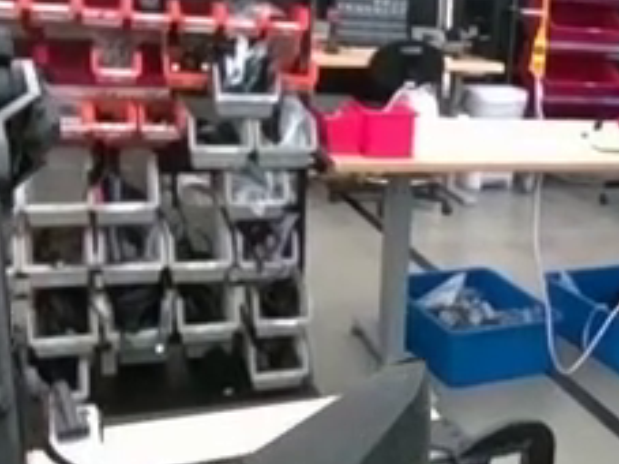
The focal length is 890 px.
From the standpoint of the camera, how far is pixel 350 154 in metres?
2.34

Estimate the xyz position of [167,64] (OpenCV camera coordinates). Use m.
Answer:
(-0.317, -0.397, 2.213)

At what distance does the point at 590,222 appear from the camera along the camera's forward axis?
4213 millimetres

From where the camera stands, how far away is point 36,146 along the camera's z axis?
43.0 cm

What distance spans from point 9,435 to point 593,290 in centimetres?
298.2

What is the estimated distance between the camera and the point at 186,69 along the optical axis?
222.5 cm

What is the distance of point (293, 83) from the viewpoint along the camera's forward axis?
89.73 inches

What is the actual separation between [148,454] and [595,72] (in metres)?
4.22

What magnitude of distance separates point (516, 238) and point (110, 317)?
84.78 inches

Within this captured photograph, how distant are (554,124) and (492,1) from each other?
6.032 feet

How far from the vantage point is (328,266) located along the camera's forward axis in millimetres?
3676

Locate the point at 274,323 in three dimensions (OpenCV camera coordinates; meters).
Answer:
(-0.078, 0.238, 2.365)

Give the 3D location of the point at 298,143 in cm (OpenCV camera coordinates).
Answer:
(-1.4, -22.1, 225.7)

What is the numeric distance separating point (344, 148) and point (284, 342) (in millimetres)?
551

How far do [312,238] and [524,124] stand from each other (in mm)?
1395

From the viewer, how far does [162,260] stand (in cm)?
227.9

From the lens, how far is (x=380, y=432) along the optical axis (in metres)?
0.08

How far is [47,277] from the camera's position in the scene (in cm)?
223.3
